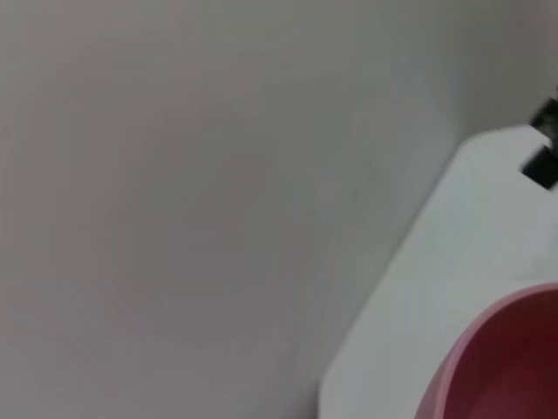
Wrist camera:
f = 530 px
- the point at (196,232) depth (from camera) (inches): 15
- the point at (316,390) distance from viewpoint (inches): 19
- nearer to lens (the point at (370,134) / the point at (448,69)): point at (370,134)
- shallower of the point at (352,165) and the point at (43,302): point at (43,302)
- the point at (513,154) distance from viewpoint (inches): 23
